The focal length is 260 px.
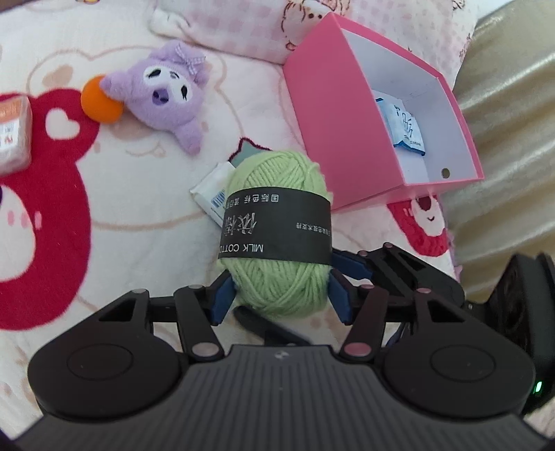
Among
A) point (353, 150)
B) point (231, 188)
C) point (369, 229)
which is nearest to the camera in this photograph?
point (231, 188)

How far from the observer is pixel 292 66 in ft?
0.925

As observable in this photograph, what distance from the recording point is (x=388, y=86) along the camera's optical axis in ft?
1.274

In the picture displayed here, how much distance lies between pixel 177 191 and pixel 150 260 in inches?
2.41

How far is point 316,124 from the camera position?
0.264m

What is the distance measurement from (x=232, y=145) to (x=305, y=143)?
88 mm

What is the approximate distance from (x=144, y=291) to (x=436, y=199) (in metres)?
0.482

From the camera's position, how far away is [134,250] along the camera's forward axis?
17.1cm

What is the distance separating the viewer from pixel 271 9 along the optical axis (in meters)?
0.235

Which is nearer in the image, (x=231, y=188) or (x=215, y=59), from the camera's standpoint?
(x=231, y=188)

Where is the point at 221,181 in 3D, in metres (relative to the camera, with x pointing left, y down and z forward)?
(0.048, -0.027, 0.206)

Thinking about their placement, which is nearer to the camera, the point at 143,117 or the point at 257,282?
the point at 257,282

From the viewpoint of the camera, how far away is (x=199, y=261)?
0.195m

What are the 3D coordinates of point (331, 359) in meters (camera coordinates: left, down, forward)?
(-0.013, 0.036, 0.057)

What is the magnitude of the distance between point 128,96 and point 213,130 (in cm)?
9.1

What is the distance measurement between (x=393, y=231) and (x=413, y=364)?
0.300 m

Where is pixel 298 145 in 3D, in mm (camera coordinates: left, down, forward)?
(-20, -77, 283)

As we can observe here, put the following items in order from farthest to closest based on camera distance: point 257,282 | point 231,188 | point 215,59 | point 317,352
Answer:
point 215,59
point 231,188
point 257,282
point 317,352

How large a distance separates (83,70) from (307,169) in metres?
0.241

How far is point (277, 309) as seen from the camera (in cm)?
13.3

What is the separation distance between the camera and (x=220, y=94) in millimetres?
246

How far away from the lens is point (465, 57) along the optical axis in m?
0.545

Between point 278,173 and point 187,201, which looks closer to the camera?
point 278,173
